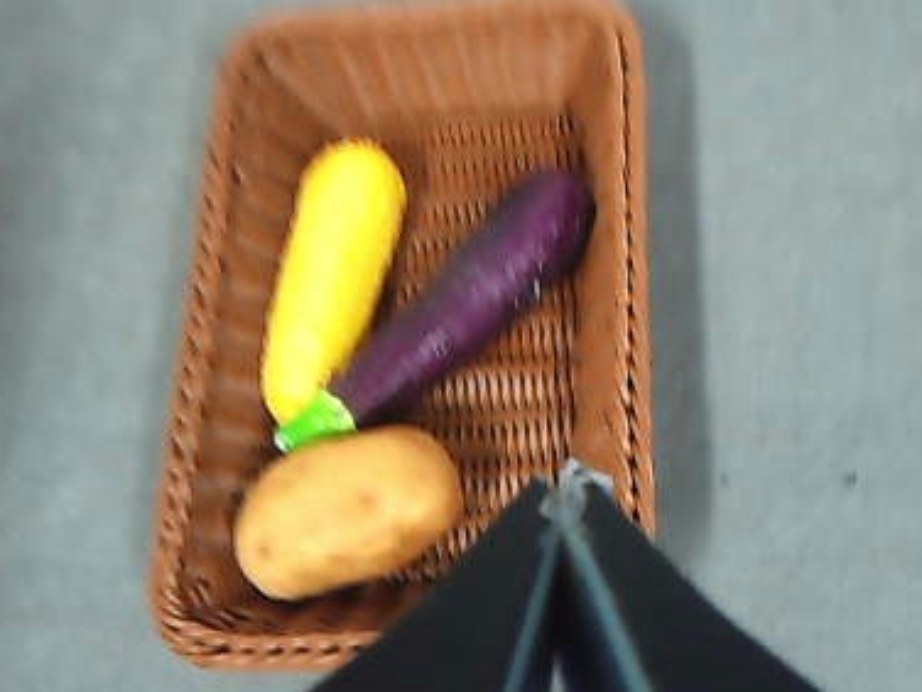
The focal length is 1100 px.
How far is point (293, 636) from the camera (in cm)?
39.8
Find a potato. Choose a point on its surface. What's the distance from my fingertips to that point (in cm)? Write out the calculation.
Where the fingertips would meet: pixel (572, 501), depth ≈ 13.4 cm
Potato: pixel (344, 511), depth ≈ 41.0 cm
Ahead = object depth − fingertip depth = 41.0 − 13.4 = 27.6 cm
Right of the fingertips ≈ -8.5 cm
Down from the fingertips ≈ 5.7 cm
Distance = √(ahead² + right² + down²) = √(27.6² + (-8.5)² + 5.7²) = 29.4 cm
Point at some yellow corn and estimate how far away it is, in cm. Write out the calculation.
Position in the image: (349, 207)
Edge pixels: (299, 408), (365, 144)
Span in pixels = √((365 − 299)² + (408 − 144)²) = 272 px
Physical span ≈ 12.1 cm
Depth = focal length × physical span ÷ span in pixels = 1100 × 12.1 ÷ 272 = 48.9 cm
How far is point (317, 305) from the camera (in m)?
0.463
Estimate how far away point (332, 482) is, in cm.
41.5
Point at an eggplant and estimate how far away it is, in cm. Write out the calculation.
Position in the image: (535, 231)
Edge pixels: (342, 433), (584, 185)
Span in pixels = √((584 − 342)² + (433 − 185)²) = 347 px
Physical span ≈ 14.5 cm
Depth = focal length × physical span ÷ span in pixels = 1100 × 14.5 ÷ 347 = 46.0 cm
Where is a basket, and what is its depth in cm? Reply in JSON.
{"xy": [486, 89], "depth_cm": 52.6}
